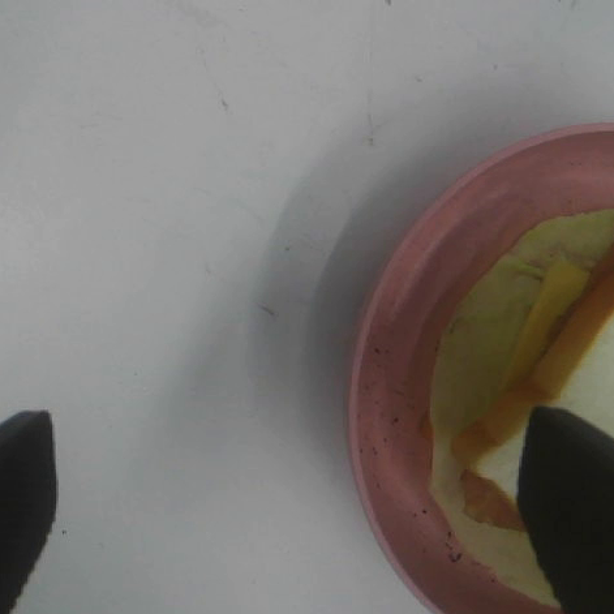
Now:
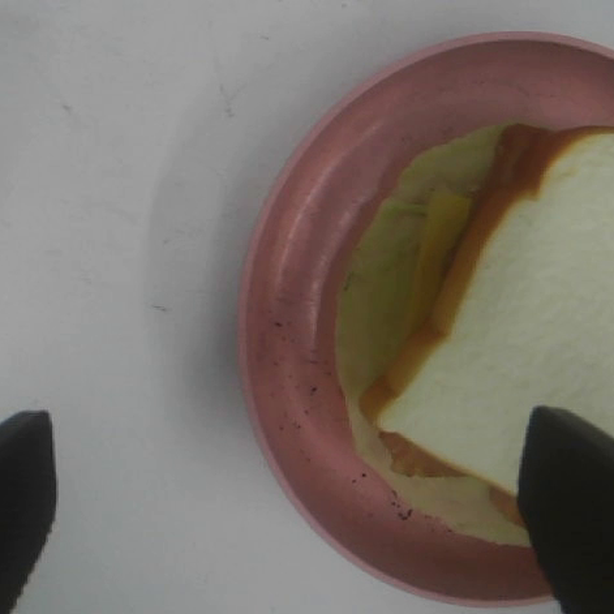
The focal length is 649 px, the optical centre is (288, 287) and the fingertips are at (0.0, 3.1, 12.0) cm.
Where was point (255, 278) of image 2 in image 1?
[378, 306]
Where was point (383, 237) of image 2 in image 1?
[496, 291]
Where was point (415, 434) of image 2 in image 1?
[508, 485]
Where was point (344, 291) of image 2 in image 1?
[450, 333]
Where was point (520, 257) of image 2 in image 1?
out of view
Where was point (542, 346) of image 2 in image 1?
out of view
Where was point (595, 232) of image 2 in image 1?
out of view
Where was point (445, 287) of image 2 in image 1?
[552, 351]
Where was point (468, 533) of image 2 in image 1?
[512, 587]
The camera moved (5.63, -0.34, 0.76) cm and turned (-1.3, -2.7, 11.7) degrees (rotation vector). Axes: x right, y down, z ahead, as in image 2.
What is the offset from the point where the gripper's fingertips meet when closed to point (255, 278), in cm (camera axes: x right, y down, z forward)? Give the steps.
Same point in image 1: (378, 306)
Lens distortion: small
Without the rotation = (378, 306) rotated by (1.3, 2.7, -11.7) degrees = (410, 270)
Parallax in x = 410 − 255 = 155 px
Pixels from centre = 410 − 288 = 122 px
Depth = (focal length × move right − pixels from centre × move ahead) / parallax = (649 × 5.63 − 122 × 0.76) / 155 = (3653.87 − 92.72) / 155 = 3561.15 / 155 = 23.0 cm
Right of the camera = (x − centre x) × depth / focal length = (255 − 288) × 23.0 / 649 = -1.2 cm
Down from the camera = (y − centre y) × depth / focal length = (278 − 287) × 23.0 / 649 = -0.3 cm
From the fingertips = (right, down, depth) − fingertips = (-1.2, -0.3, 23.0) − (0.0, 3.1, 12.0) = (-1.2, -3.4, 11.0) cm
Between the fingers? no
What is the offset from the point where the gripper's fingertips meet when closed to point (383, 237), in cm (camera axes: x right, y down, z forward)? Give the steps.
Same point in image 1: (496, 291)
Lens distortion: small
Without the rotation = (496, 291) rotated by (1.3, 2.7, -11.7) degrees = (525, 230)
Parallax in x = 525 − 383 = 142 px
Pixels from centre = 525 − 288 = 237 px
Depth = (focal length × move right − pixels from centre × move ahead) / parallax = (649 × 5.63 − 237 × 0.76) / 142 = (3653.87 − 180.12) / 142 = 3473.75 / 142 = 24.5 cm
Right of the camera = (x − centre x) × depth / focal length = (383 − 288) × 24.5 / 649 = 3.6 cm
Down from the camera = (y − centre y) × depth / focal length = (237 − 287) × 24.5 / 649 = -1.9 cm
From the fingertips = (right, down, depth) − fingertips = (3.6, -1.9, 24.5) − (0.0, 3.1, 12.0) = (3.6, -5.0, 12.5) cm
Between the fingers? no
